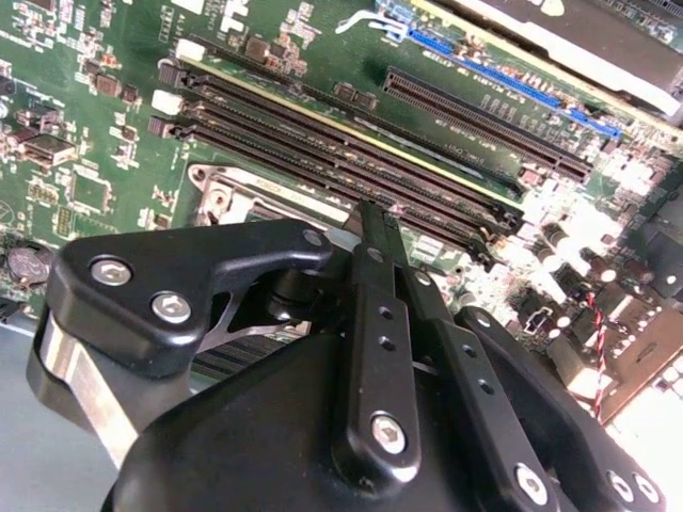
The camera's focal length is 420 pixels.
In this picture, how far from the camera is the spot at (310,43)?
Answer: As far as I can tell, the spot at (310,43) is 6 inches from the camera.
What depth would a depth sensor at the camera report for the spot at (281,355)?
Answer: The range from the camera to the spot at (281,355) is 3 inches.
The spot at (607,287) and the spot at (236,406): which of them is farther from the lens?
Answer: Of the spot at (607,287) and the spot at (236,406), the one with the larger depth is the spot at (607,287).
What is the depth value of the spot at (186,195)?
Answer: Looking through the camera, the spot at (186,195) is about 7 inches away.
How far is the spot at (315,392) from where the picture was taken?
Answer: The spot at (315,392) is at a depth of 3 inches.
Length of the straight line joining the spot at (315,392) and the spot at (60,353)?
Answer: The direct distance between the spot at (315,392) and the spot at (60,353) works out to 2 inches.
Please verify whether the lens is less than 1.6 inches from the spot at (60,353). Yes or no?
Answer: No.
